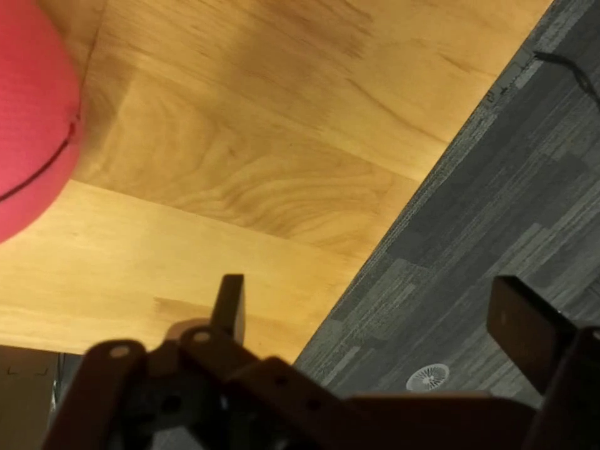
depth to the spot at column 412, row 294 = 72.8 inches
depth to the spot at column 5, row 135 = 6.1 inches
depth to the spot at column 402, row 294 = 72.1 inches
